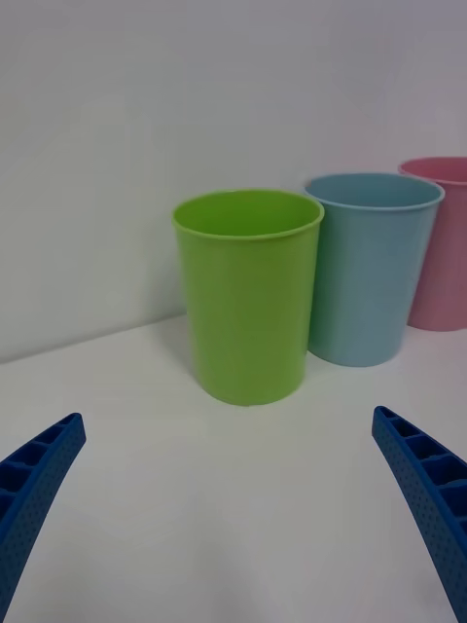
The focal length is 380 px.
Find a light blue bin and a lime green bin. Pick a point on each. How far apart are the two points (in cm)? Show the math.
Light blue bin: pixel (372, 247), depth ≈ 42.0 cm
Lime green bin: pixel (248, 277), depth ≈ 36.9 cm
Gap in the image plane ≈ 14.4 cm
Depth gap = 42.0 - 36.9 = 5.1 cm
Straight-line distance = √(gap in the image plane² + depth gap²) = √(14.4² + 5.1²) = 15.3 cm
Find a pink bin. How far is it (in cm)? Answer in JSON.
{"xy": [442, 293], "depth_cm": 54.6}
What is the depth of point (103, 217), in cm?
52.5
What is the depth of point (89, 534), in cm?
34.4
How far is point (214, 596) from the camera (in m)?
0.30
